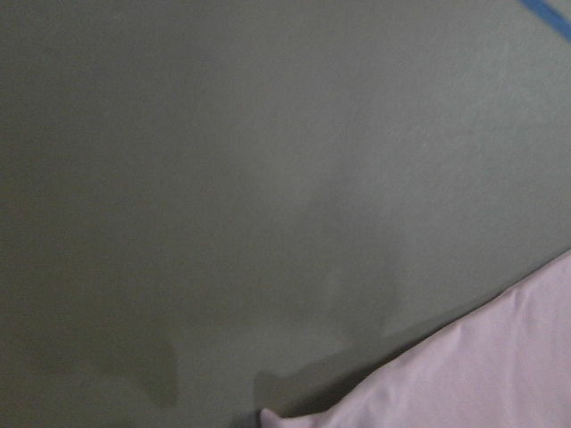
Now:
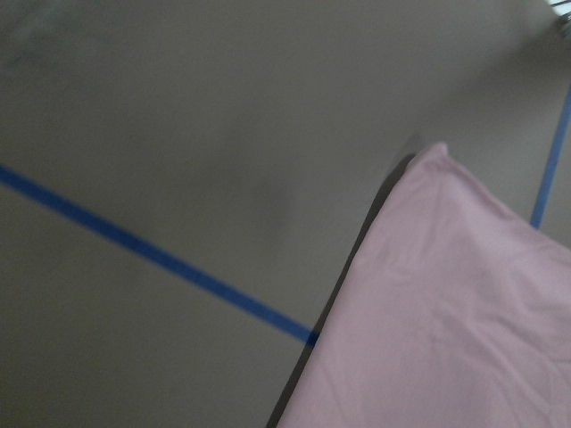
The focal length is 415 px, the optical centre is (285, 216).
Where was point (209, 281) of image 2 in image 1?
out of view
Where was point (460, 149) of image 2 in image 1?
out of view
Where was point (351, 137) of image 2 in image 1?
out of view
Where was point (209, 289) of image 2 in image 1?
out of view
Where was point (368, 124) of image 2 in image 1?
out of view
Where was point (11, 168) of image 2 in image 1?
out of view
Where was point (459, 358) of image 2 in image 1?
out of view
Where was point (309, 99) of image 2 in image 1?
out of view
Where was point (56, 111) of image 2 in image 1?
out of view
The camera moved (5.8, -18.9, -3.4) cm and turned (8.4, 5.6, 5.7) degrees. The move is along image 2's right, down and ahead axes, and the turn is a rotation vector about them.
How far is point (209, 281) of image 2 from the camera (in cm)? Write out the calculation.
Same point in image 1: out of view, so can't triangulate
Estimated depth ≈ 26.3 cm
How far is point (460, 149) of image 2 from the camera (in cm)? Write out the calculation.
Same point in image 1: out of view, so can't triangulate
Estimated depth ≈ 34.0 cm
